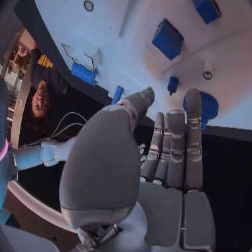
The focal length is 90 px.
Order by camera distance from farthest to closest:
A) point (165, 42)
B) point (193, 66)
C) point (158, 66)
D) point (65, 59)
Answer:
point (65, 59)
point (158, 66)
point (193, 66)
point (165, 42)

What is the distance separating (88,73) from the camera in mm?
185

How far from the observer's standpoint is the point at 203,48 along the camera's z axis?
4.7cm

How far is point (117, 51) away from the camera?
0.113m

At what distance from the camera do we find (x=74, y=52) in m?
0.123

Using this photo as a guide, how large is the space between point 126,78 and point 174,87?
0.320 ft

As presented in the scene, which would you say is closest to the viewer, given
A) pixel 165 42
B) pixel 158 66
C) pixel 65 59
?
pixel 165 42

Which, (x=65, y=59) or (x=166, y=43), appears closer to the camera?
(x=166, y=43)

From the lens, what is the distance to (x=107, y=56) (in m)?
0.132

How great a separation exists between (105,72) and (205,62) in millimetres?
187

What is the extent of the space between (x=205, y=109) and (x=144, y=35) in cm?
11.3

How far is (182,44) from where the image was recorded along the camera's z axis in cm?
5.4

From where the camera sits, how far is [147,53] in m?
0.092

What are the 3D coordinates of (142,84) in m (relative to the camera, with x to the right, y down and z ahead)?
(0.030, -0.062, 0.157)

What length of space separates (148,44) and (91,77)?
152 millimetres

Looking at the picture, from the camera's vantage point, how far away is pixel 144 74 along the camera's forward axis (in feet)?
0.424

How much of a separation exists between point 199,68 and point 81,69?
0.219 metres

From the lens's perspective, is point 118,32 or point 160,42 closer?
point 160,42

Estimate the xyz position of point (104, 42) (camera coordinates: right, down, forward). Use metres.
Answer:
(-0.033, -0.095, 0.105)

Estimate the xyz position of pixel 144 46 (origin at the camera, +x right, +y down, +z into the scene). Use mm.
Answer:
(19, -72, 85)

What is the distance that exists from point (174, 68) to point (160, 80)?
0.033 metres

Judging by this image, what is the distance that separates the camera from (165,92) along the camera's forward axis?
0.463ft
